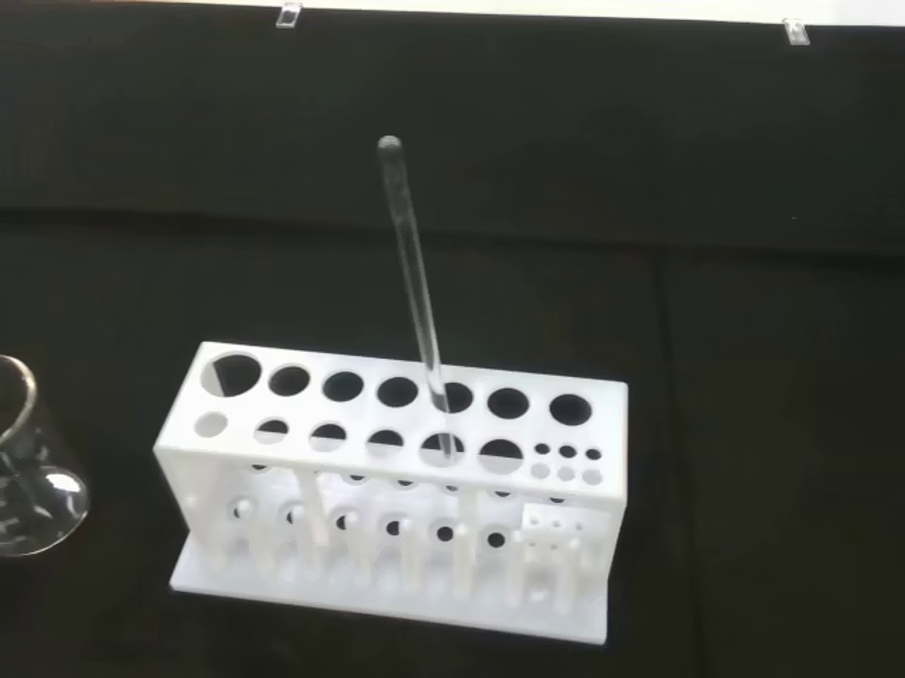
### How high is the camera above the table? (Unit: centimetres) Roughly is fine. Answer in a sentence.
It's 44 cm up.

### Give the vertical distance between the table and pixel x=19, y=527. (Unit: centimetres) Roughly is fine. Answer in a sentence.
It's 2 cm up.

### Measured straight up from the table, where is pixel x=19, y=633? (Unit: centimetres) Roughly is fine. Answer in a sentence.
It's 0 cm up.

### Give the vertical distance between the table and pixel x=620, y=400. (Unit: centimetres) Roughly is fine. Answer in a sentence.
Its height is 9 cm.

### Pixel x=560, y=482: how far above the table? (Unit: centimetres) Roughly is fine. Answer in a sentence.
It's 9 cm up.

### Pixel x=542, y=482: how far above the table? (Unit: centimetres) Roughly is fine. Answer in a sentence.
It's 9 cm up.

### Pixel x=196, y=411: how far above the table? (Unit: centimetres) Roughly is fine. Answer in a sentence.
It's 9 cm up.

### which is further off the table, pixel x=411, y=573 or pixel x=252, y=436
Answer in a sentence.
Pixel x=252, y=436 is higher.

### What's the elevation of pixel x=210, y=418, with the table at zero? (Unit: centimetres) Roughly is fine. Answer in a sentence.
Its height is 8 cm.

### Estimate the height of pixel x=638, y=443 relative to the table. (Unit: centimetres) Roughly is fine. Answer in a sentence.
Its height is 0 cm.

